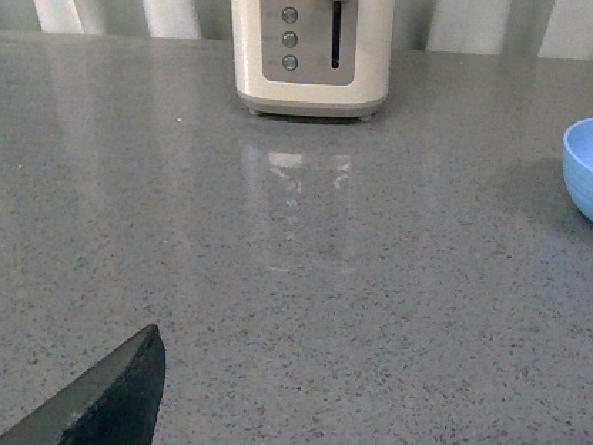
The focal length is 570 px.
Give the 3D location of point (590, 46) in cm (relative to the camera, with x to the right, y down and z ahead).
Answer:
(40.5, -24.3, 75.0)

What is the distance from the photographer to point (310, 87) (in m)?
0.521

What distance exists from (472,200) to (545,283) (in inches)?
4.16

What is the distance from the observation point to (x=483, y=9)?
2.455 ft

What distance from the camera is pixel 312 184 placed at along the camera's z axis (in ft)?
1.486

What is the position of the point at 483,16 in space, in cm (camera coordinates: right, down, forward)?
(25.5, -28.0, 75.5)

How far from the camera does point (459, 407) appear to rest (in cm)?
25.9

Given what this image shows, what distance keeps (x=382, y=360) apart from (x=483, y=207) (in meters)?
0.183

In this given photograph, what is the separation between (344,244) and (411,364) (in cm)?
11.5

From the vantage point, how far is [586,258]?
14.23 inches

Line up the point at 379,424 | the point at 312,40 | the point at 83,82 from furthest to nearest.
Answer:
the point at 83,82
the point at 312,40
the point at 379,424

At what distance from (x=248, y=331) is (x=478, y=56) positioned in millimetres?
618

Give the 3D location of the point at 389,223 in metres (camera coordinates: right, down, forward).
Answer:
(0.067, 0.001, 0.401)

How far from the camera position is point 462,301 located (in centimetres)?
32.6

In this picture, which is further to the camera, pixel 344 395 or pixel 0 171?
pixel 0 171

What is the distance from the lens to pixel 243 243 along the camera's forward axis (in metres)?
0.382

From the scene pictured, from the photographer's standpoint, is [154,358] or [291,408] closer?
[154,358]

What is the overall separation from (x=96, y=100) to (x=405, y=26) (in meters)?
0.424

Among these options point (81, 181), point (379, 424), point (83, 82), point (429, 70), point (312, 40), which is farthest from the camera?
point (429, 70)

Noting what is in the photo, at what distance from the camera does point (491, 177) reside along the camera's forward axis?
1.512 ft

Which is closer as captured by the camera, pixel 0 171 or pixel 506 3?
pixel 0 171

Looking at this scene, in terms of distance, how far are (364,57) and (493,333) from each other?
0.291m

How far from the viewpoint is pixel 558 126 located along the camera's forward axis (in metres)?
0.562
